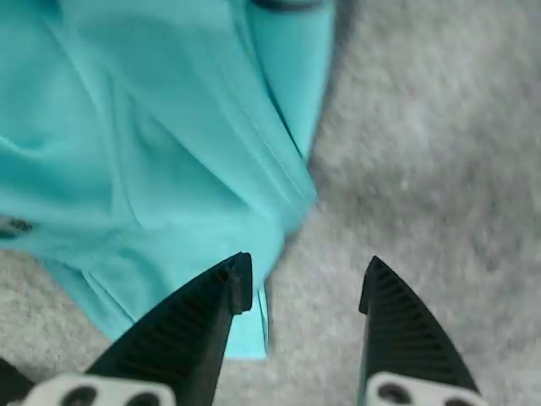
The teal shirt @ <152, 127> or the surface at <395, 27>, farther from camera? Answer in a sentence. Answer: In this photo, of the teal shirt @ <152, 127> and the surface at <395, 27>, the more distant one is the teal shirt @ <152, 127>.
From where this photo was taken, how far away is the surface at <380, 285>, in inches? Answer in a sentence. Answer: In this image, the depth of the surface at <380, 285> is roughly 4.4in.
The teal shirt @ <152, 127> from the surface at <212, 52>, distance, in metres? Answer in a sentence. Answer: The actual distance between the teal shirt @ <152, 127> and the surface at <212, 52> is close to 0.040m.
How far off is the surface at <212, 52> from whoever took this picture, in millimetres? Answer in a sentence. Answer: The surface at <212, 52> is at a depth of 136mm.
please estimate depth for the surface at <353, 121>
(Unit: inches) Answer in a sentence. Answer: Along the camera's viewing axis, the surface at <353, 121> is 5.8in out.
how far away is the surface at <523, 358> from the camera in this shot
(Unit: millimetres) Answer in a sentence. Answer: The range from the camera to the surface at <523, 358> is 209mm.
